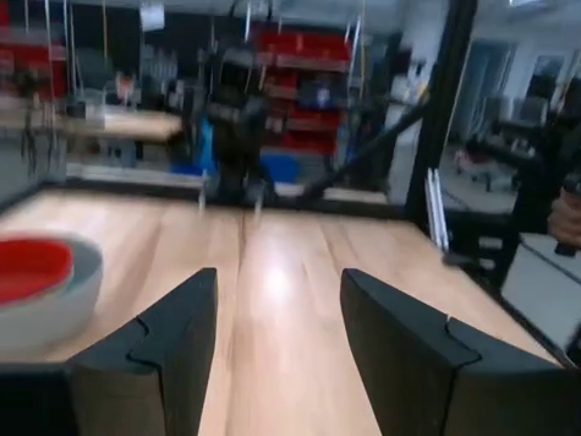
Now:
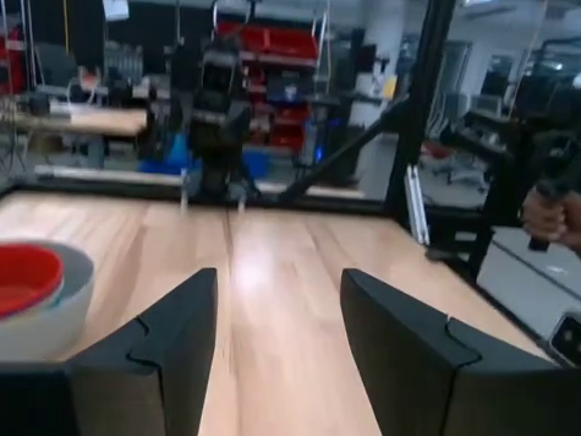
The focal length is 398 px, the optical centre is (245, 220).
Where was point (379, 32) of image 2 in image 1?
[416, 36]
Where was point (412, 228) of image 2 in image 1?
[431, 232]
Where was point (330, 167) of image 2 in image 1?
[348, 170]
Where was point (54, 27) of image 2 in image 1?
[94, 33]
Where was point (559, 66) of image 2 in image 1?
out of view
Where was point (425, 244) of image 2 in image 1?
[443, 248]
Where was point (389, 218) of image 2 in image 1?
[408, 222]
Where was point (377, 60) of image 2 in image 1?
[412, 64]
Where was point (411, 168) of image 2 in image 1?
[432, 172]
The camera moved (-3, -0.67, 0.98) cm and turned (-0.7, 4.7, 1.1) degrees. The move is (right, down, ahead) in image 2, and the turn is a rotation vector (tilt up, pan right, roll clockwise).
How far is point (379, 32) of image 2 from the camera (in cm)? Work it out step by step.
In image 1: (416, 36)
Lens distortion: small
With the camera's turn undone = (416, 36) rotated by (0.7, -4.7, -1.1) degrees = (376, 33)
Disparity in x = 376 - 379 = -3 px, too small to triangulate
Depth by eye ≈ 398.5 cm
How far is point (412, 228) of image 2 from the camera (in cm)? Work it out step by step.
In image 1: (431, 232)
Lens distortion: small
With the camera's turn undone = (431, 232) rotated by (0.7, -4.7, -1.1) degrees = (393, 224)
Disparity in x = 393 - 412 = -19 px
Pixels from centre = 393 - 245 = 148 px
Depth = (focal length * move right - pixels from centre * move ahead) / disparity = (398 * (-3) - 148 * 0.98) / (-19) = (-1194 - 145.04) / (-19) = -1339.04 / (-19) = 70.5 cm
